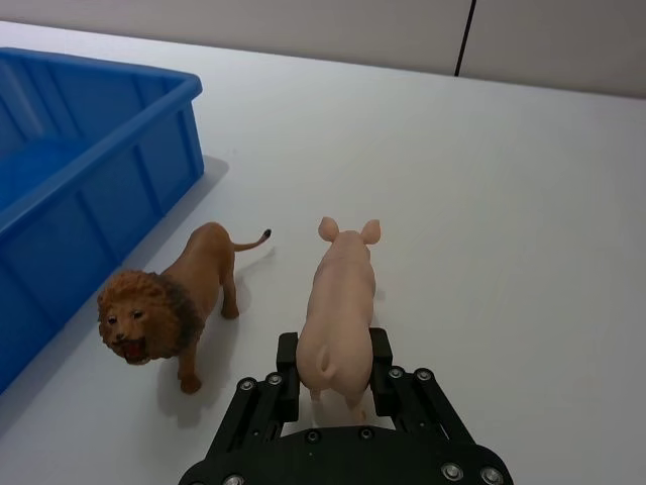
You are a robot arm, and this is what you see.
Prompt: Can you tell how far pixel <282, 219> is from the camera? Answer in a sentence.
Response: The camera is 26.7 cm from pixel <282, 219>.

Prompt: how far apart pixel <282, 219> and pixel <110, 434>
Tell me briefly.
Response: ~15.3 cm

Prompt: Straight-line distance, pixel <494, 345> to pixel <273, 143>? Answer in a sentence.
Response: I'd say 23.0 cm.

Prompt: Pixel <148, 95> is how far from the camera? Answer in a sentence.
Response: It's 27.8 cm away.

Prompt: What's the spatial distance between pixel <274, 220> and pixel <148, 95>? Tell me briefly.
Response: About 12.7 cm, straight-line.

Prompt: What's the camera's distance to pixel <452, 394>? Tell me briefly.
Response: Looks like 18.1 cm.

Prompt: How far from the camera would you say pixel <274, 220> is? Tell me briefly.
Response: 26.6 cm, roughly.

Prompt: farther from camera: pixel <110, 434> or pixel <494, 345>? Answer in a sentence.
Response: That would be pixel <494, 345>.

